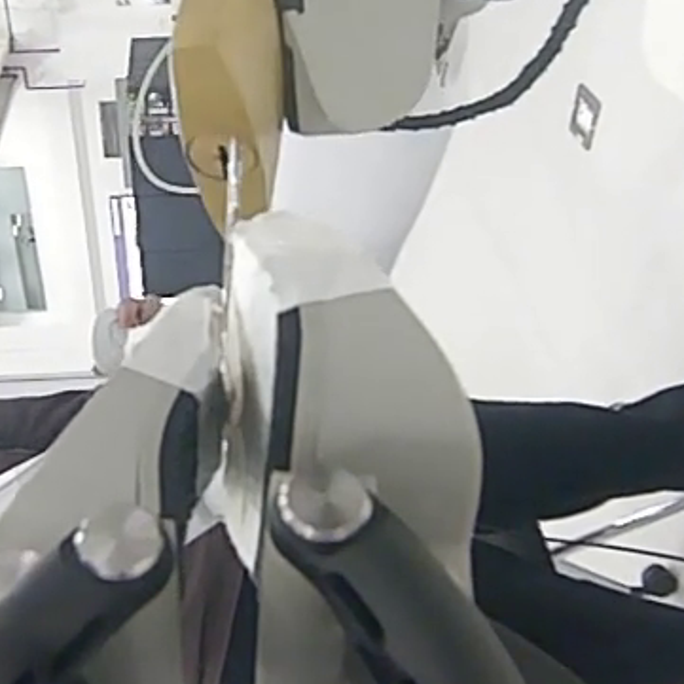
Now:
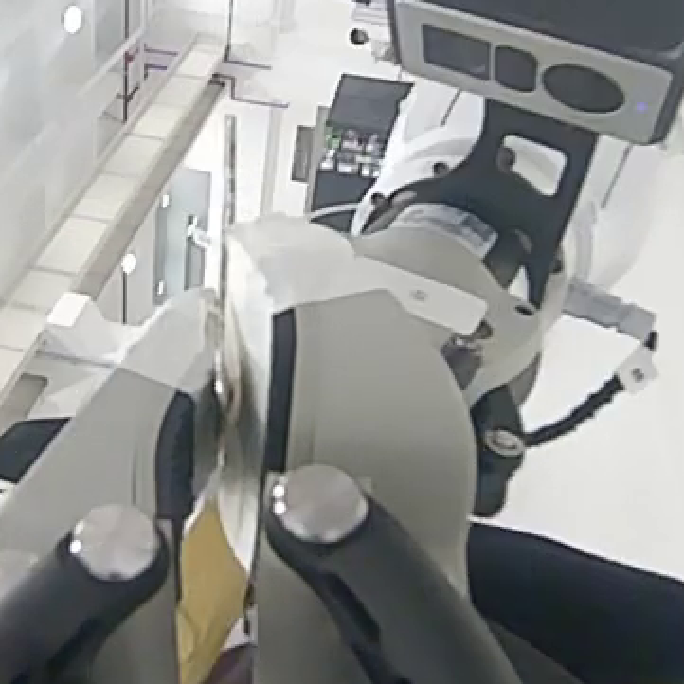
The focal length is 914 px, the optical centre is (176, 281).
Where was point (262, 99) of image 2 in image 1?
[57, 83]
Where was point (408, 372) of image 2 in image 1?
moved
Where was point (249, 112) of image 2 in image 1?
[46, 99]
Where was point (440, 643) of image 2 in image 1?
on the gripper
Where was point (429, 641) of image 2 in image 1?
on the gripper
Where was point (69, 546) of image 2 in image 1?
on the gripper
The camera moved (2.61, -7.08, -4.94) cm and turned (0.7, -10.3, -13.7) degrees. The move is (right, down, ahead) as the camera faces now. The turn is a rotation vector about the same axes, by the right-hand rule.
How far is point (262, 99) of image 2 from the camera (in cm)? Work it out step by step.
In image 1: (57, 83)
Lens distortion: small
With the camera's turn undone = (57, 83) rotated by (-0.7, 10.3, 13.7) degrees = (269, 92)
Shift in x = 269 - 262 = 7 px, too small to triangulate
Depth by eye ~ 622.6 cm
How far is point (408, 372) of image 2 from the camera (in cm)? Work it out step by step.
In image 1: it moved, so can't triangulate
Depth by eye ~ 9.8 cm
